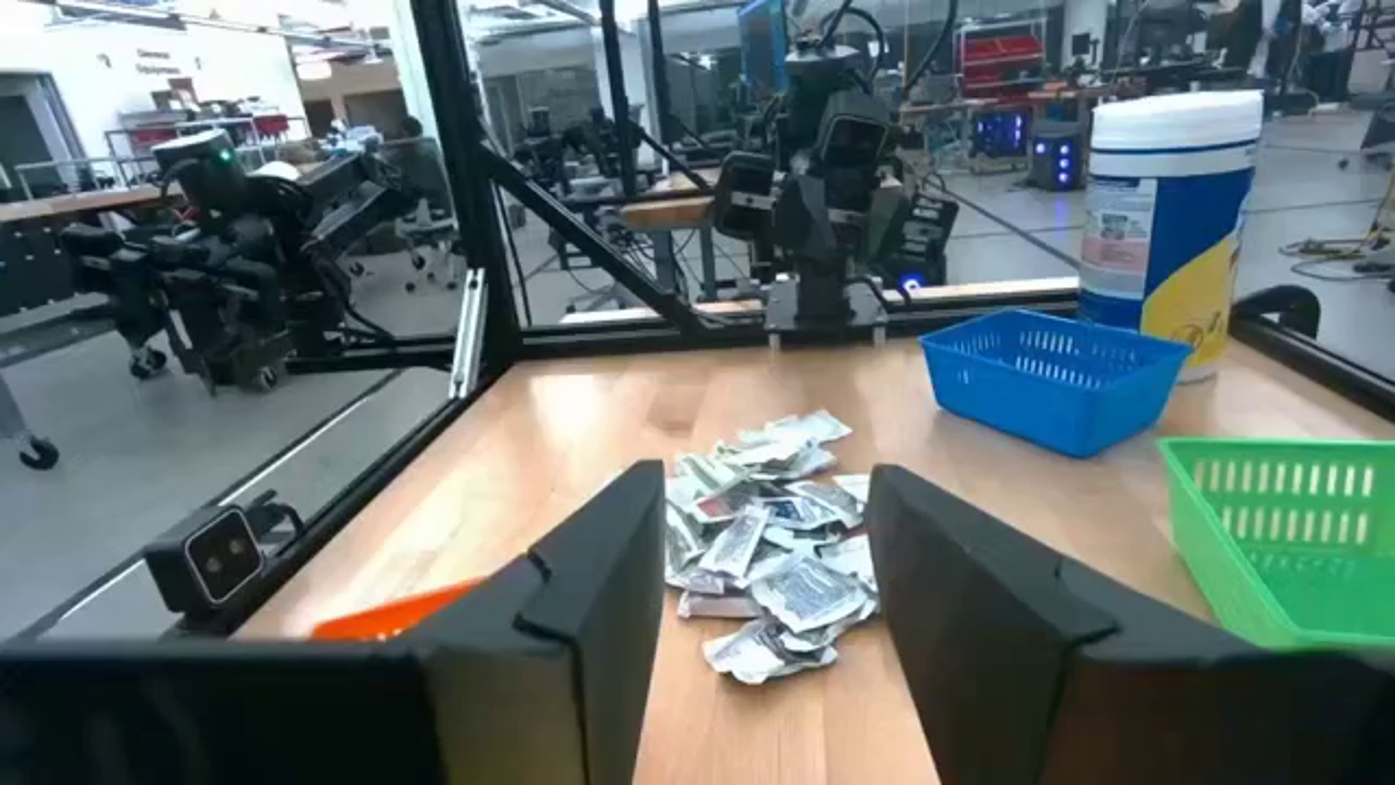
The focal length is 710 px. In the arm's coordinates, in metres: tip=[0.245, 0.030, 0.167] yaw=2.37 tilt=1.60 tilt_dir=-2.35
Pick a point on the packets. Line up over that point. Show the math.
Packets: pixel (774, 548)
Where the gripper would land: below the image
Error right in the image ≈ 0.015 m
Error up in the image ≈ 0.250 m
Image right, in the arm's axes = (cos(yaw), sin(yaw)) = (cos(2.37), sin(2.37)) = (-0.717, 0.697)
Image up, in the arm's axes = (-sin(yaw), cos(yaw)) = (-0.697, -0.717)
Move = error right * image right + error up * image up = 0.015 * (-0.717, 0.697) + 0.250 * (-0.697, -0.717) = (-0.185, -0.169) m
Goal = tip + move = (0.245, 0.030) + (-0.185, -0.169) = (0.060, -0.139) m
Distance to move = sqrt((-0.185)^2 + (-0.169)^2) = 0.251 m
Already lined up (within 0.02 m)? 0.251 >= 0.02, so no
